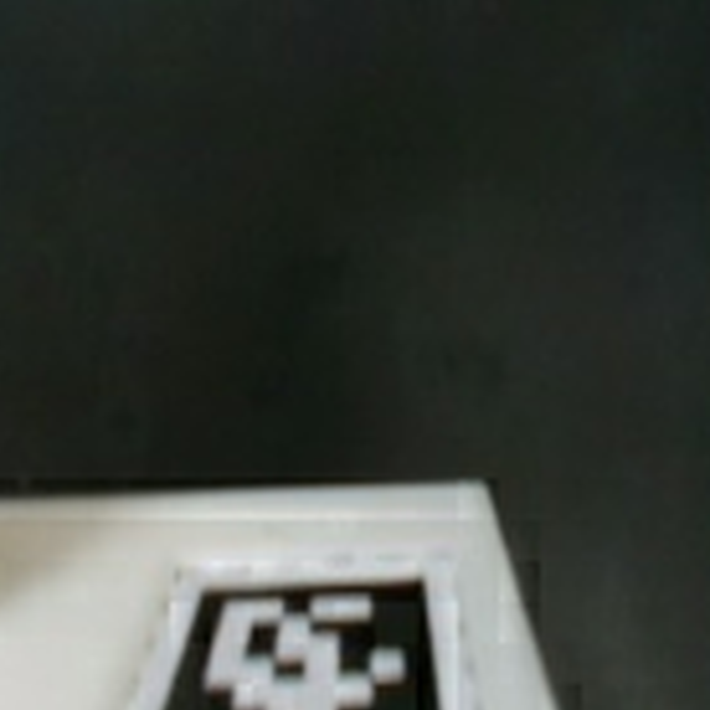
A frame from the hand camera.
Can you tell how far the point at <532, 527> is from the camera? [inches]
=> 5.4 in
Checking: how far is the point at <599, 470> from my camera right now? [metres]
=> 0.135 m
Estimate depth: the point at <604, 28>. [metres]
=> 0.125 m
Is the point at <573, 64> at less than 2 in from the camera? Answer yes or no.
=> no
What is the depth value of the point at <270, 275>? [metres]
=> 0.130 m
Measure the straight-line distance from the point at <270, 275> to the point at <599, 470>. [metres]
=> 0.058 m
